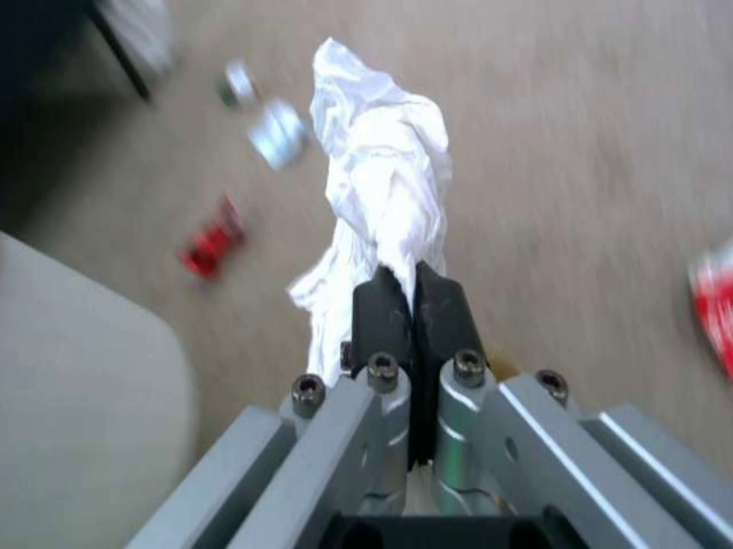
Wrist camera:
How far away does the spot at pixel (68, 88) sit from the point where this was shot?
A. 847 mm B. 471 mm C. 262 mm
A.
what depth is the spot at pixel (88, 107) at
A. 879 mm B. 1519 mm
A.
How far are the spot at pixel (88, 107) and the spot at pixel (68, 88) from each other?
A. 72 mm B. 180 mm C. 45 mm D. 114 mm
C.
